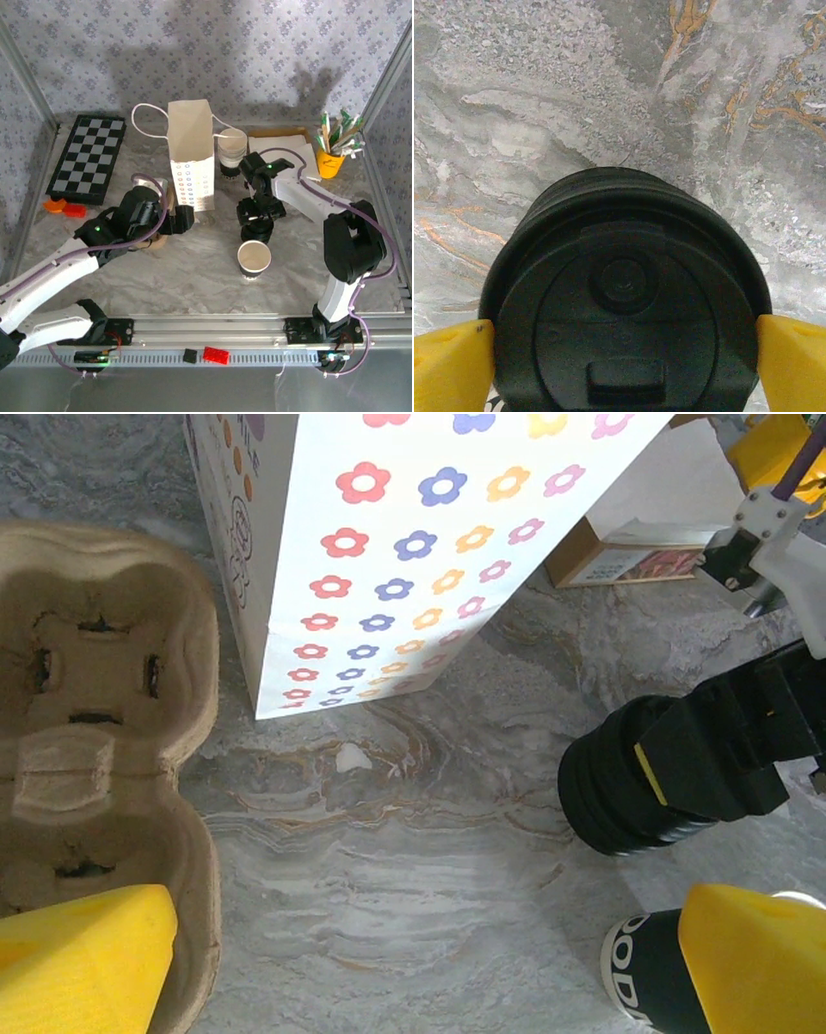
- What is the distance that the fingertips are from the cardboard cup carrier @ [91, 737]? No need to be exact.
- Approximately 17 centimeters
